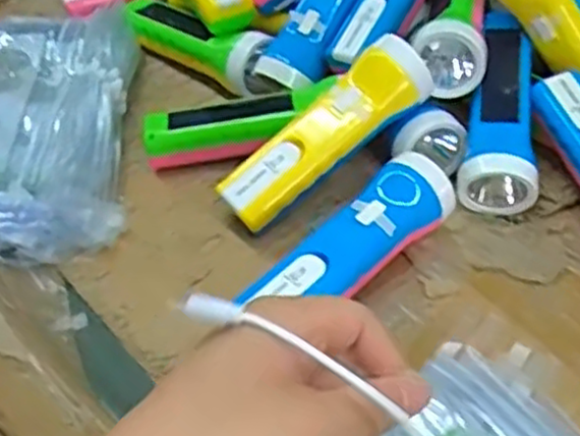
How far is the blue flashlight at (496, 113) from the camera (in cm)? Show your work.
Opposite edges: (498, 11), (498, 215)
Actual size ≈ 14.8 cm
Apparent size = 215 - 11 = 204 px
Focal length ≈ 750 px
Distance from the camera = focal length · actual size / apparent size = 750 · 14.8 / 204 = 54.4 cm
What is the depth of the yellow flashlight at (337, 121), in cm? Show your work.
Opposite edges: (230, 206), (420, 55)
Actual size ≈ 16.3 cm
Apparent size = √((420 - 230)² + (206 - 55)²) = 243 px
Distance from the camera = focal length · actual size / apparent size = 750 · 16.3 / 243 = 50.3 cm
